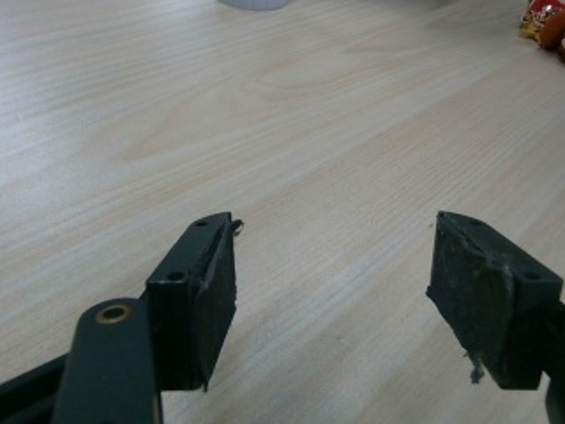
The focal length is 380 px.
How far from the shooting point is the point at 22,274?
12.7 cm

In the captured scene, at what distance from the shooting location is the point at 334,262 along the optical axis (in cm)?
14.0

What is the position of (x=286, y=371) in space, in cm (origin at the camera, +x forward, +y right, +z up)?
(11.4, 0.1, -4.7)

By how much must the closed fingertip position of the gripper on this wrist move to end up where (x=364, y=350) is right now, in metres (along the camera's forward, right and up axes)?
(0.007, 0.010, -0.036)

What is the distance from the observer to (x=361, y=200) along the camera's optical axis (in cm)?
16.1

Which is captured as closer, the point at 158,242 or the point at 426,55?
the point at 158,242

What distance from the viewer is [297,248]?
143mm

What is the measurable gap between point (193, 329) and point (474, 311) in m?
0.056

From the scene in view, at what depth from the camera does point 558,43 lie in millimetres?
270

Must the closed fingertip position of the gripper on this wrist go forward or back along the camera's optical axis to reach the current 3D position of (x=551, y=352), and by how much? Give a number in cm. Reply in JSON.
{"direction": "back", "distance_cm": 5.0}

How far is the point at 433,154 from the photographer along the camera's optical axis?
0.186m

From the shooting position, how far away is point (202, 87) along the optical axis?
8.10 inches

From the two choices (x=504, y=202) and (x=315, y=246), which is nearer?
(x=315, y=246)

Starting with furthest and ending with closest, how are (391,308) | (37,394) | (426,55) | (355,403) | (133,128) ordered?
(426,55) > (133,128) > (391,308) > (355,403) > (37,394)

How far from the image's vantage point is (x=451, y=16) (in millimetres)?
303

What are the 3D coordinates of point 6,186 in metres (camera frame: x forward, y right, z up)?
(0.150, -0.105, 0.010)

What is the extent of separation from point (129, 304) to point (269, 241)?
0.259 feet

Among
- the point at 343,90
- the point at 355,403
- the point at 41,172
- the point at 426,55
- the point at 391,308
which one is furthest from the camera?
the point at 426,55

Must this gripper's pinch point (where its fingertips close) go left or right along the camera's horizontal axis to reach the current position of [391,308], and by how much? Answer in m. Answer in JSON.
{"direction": "right", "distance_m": 0.021}

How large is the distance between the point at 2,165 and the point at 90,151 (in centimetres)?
3.2

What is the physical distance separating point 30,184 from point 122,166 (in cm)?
3.3

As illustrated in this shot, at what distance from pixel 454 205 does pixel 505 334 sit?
107 mm

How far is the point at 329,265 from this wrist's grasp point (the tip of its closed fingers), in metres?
0.029

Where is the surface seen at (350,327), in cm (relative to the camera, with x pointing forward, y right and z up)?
(12.4, 2.2, -3.8)

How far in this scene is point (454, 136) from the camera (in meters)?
0.197

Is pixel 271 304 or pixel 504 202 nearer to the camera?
pixel 271 304

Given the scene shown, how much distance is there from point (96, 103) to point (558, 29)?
306 millimetres
